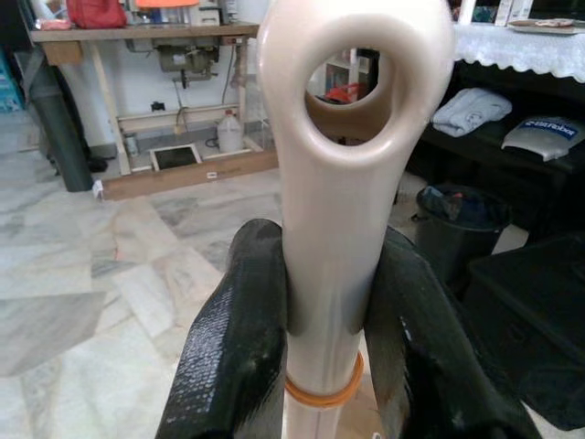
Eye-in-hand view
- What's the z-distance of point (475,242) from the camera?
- 102.7 centimetres
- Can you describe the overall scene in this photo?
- A cream-coloured pole with a hole through its rounded end stands upright between two dark gripper fingers. Behind it is a room with a pale marble-like floor, a work table on the left and a table with a white lacy cover on the right. Assorted items sit on and under the tables.
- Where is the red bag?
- The red bag is on top of the table at the back left.
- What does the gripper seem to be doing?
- Gripping a long handle
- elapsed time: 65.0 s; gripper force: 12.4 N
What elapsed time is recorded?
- 65.0 s
